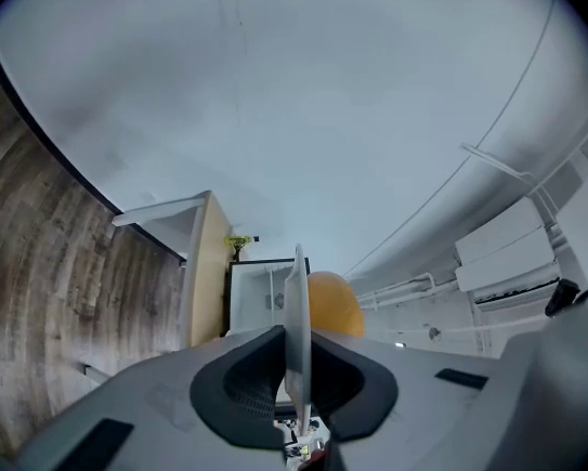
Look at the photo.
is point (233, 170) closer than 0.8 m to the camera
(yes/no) yes
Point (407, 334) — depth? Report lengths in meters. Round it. The depth is 2.4 m.
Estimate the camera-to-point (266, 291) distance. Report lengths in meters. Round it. Depth: 0.9 m.
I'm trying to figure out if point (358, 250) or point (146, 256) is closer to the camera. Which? Point (146, 256), it seems.
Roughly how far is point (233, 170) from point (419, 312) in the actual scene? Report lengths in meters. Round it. It comes to 3.4 m.
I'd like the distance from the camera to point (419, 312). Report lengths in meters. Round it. It's roughly 2.3 m from the lens.
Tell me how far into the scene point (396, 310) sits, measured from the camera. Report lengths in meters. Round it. Maybe 2.9 m.
